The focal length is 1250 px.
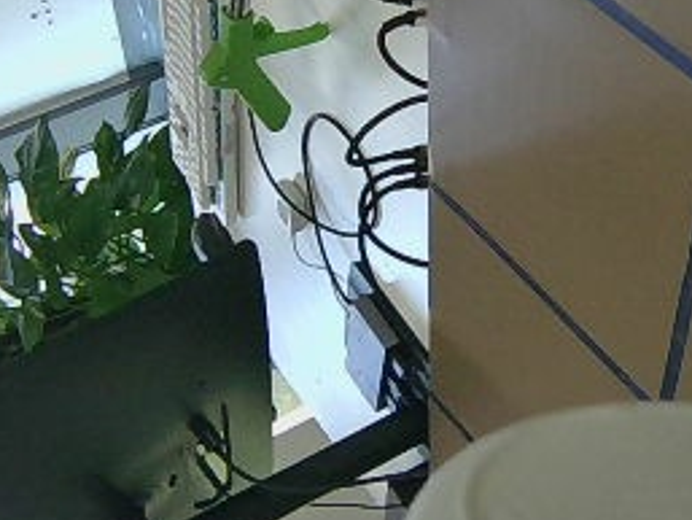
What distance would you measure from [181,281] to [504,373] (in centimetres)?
28.8

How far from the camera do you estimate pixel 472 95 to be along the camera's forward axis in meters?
0.745

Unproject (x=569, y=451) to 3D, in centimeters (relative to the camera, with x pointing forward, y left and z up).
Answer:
(14.0, -2.5, -2.1)

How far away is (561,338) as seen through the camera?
0.783 meters

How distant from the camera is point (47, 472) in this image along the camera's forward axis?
108.4cm

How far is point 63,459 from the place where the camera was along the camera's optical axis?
1084 millimetres

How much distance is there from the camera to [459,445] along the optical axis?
101.6 centimetres

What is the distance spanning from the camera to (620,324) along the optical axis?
0.706 m

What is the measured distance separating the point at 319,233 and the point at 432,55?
54.3 centimetres

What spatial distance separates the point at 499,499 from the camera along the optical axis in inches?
5.32

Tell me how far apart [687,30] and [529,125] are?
0.554 feet

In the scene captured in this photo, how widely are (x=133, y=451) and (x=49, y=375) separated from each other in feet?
0.515

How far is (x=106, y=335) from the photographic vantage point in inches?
39.85

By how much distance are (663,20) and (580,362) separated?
279 mm

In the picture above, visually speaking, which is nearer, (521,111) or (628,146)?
(628,146)

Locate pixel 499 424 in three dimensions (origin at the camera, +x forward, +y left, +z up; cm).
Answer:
(92.5, -11.3, -12.1)

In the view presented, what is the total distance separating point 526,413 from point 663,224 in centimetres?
28.5

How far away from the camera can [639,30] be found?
0.572 meters

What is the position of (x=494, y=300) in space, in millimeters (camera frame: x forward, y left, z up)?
(844, -100, -27)
